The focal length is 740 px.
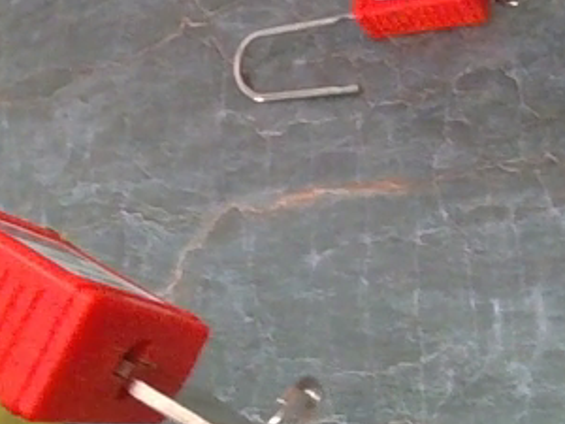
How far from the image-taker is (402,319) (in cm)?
25.1

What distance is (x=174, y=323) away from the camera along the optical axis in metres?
0.120

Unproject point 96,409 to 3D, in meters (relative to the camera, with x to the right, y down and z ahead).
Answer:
(-0.028, 0.030, 0.111)

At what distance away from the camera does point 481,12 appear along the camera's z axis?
25.7cm

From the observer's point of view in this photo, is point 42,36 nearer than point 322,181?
No

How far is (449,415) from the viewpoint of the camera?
235mm

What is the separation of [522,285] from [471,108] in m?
0.065

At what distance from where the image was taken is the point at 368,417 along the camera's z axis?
24.8cm

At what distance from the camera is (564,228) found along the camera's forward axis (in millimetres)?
234

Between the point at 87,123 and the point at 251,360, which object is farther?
the point at 87,123

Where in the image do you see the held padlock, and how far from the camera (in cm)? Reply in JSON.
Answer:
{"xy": [38, 311], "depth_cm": 10.1}

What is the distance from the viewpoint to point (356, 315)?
259 mm

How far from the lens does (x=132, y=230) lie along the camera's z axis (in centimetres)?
31.6

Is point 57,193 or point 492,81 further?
point 57,193

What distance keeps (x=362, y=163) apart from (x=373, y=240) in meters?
0.030

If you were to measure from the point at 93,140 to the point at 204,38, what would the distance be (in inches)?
2.79

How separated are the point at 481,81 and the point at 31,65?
23.4cm

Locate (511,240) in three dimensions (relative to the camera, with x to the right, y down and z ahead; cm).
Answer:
(7.4, 0.9, 24.1)
